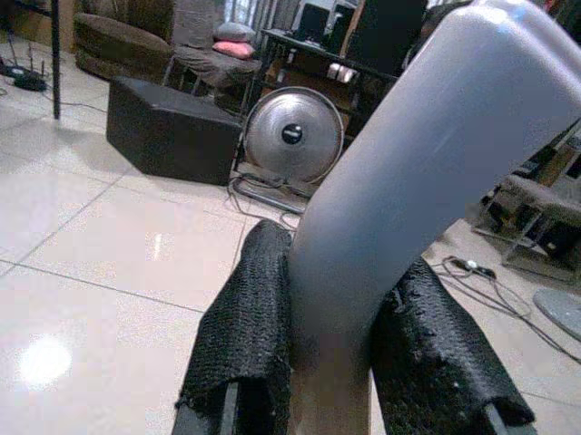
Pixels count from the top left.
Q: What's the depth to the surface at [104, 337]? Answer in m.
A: Around 0.787 meters
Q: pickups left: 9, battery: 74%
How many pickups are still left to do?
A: There are 9 pickups left.
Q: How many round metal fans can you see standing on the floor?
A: There is one round metal fan.
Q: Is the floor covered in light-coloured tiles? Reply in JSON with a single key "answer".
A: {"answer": "yes"}
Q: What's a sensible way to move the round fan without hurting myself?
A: Unplug it, keep fingers off the blades.
